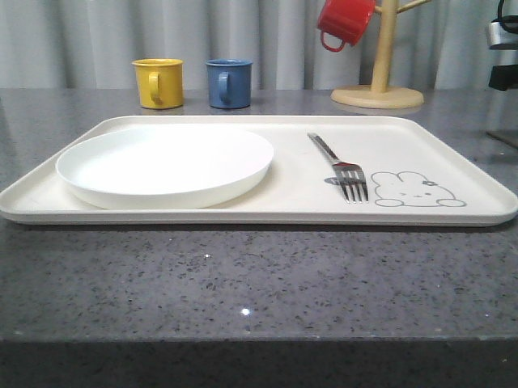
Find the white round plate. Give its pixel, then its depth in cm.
(94, 168), 37.0 cm
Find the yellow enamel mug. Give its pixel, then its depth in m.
(159, 80), 0.589 m
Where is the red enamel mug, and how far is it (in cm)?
(346, 21), 60.9 cm
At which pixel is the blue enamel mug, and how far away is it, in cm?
(229, 81), 59.4 cm
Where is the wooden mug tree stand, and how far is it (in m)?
(379, 95), 0.665 m
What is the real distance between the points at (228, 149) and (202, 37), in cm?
42.1
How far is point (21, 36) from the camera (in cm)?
73.6
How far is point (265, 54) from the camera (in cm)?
80.9
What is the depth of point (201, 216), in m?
0.267
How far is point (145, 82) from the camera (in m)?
0.597
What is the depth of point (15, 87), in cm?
77.5
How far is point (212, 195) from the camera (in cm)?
28.4
